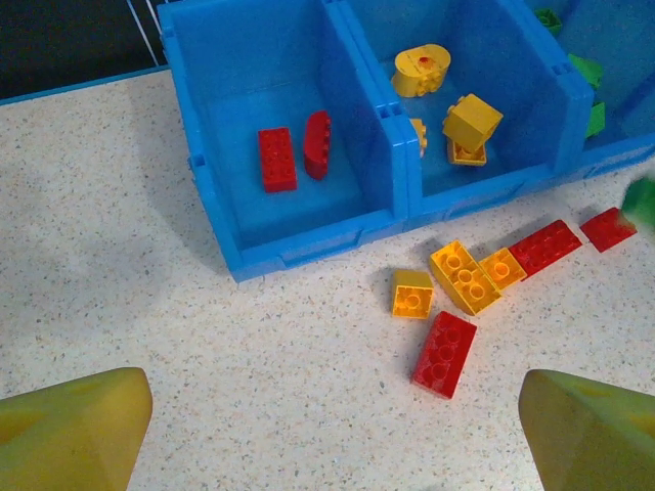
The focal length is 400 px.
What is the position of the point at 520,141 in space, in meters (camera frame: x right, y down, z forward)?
(0.185, -0.099, 0.380)

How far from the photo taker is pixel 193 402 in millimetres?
324

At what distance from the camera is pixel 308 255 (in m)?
0.339

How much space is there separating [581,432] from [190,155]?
27.8 cm

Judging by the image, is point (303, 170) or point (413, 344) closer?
point (413, 344)

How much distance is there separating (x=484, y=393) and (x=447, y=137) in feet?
0.819

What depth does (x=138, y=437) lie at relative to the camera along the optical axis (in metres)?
0.090

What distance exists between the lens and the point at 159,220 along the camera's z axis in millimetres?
388

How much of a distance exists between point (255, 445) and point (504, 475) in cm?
19.6

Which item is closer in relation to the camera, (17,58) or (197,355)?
(197,355)

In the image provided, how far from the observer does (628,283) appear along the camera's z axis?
14.58 inches

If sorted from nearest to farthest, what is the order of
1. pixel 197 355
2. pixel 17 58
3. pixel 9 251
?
pixel 197 355 → pixel 9 251 → pixel 17 58

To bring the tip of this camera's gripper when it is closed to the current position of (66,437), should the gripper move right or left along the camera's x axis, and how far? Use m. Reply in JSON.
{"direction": "left", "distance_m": 0.045}

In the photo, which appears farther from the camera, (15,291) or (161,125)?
(161,125)

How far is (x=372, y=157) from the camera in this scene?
34.0 centimetres

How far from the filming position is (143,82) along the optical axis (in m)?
0.456

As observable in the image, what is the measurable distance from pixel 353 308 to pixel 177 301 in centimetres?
15.8

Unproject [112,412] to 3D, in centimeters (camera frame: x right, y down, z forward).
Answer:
(-4.3, 3.4, 7.9)

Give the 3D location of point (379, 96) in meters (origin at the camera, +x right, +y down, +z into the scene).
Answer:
(0.040, -0.115, 0.309)

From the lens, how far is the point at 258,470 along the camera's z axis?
306 mm

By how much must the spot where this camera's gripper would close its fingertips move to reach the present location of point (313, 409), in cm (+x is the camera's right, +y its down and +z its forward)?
(-1.2, 10.0, 23.1)

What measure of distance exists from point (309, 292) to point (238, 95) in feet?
0.786

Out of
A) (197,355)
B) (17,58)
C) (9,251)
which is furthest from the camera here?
(17,58)

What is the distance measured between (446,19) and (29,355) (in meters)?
0.522

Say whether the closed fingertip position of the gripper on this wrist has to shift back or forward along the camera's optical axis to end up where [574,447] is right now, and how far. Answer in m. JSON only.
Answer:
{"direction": "back", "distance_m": 0.020}

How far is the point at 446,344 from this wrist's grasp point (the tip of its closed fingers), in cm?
25.5

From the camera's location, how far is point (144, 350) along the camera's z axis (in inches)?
13.37
